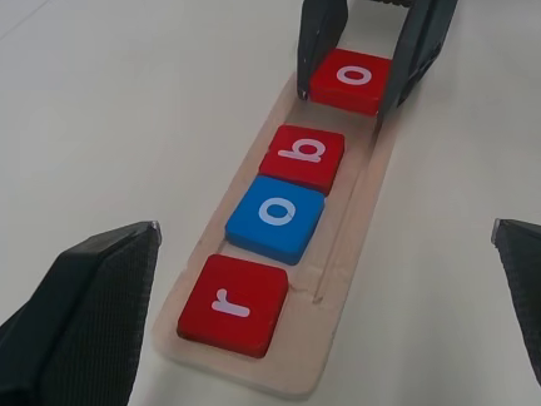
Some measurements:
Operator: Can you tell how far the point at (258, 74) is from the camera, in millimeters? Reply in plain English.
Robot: Along the camera's viewing axis, the point at (258, 74) is 253 millimeters out.
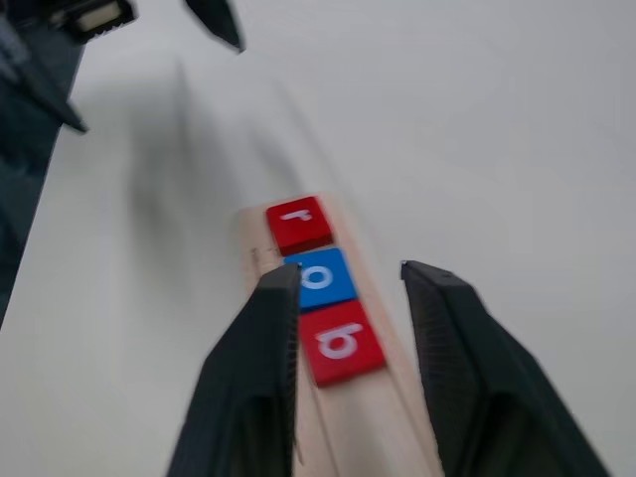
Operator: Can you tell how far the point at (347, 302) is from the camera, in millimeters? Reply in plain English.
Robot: Along the camera's viewing axis, the point at (347, 302) is 169 millimeters out.
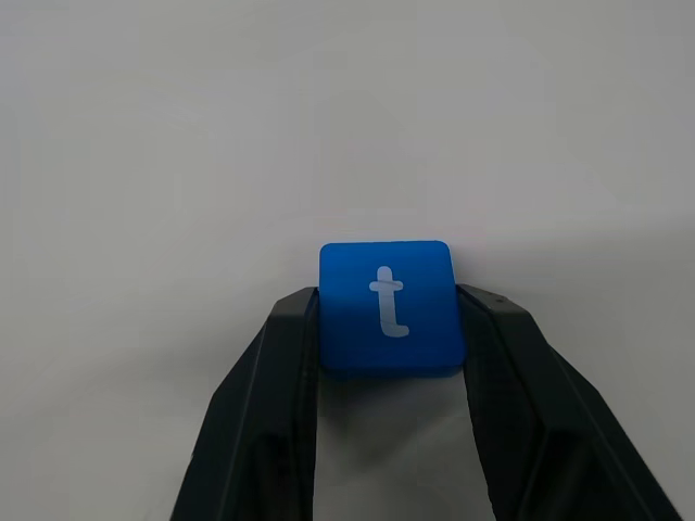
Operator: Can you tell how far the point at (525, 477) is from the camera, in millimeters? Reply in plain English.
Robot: Along the camera's viewing axis, the point at (525, 477) is 63 millimeters out.
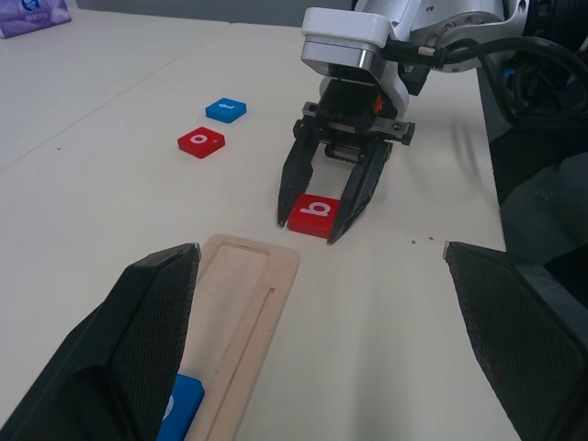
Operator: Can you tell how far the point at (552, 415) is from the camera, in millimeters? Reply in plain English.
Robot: Along the camera's viewing axis, the point at (552, 415) is 63 millimeters out.
